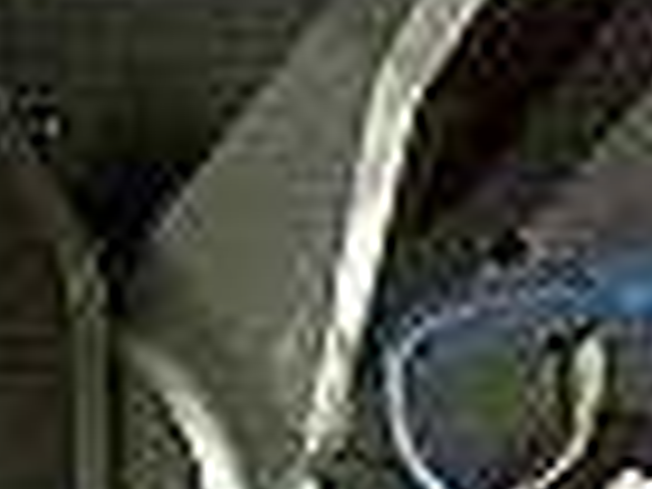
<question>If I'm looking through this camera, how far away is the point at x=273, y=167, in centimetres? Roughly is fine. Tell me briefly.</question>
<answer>From the lens, the point at x=273, y=167 is about 21 centimetres away.</answer>
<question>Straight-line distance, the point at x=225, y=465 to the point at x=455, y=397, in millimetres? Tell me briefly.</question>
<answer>Straight-line distance, the point at x=225, y=465 to the point at x=455, y=397: 76 millimetres.</answer>
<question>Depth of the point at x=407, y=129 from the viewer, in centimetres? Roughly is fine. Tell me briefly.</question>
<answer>The point at x=407, y=129 is at a depth of 19 centimetres.</answer>
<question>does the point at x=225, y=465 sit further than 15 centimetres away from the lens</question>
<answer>Yes</answer>
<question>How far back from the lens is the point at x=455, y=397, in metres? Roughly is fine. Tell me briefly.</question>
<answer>The distance between the lens and the point at x=455, y=397 is 0.26 metres.</answer>
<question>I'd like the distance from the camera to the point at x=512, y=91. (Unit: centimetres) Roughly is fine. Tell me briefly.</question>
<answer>Looking through the camera, the point at x=512, y=91 is about 22 centimetres away.</answer>
